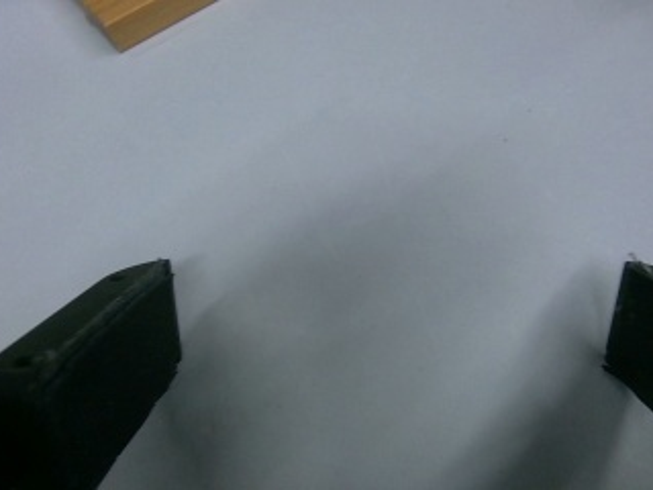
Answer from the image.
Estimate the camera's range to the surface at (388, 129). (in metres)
Around 0.129 m.

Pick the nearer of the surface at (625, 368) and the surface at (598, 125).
I'd say the surface at (625, 368).

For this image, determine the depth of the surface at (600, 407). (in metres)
0.097 m.

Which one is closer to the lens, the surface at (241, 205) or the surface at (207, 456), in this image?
the surface at (207, 456)

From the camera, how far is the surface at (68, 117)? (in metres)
Approximately 0.137 m.

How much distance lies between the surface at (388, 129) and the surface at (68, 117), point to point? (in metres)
About 0.096 m, straight-line.

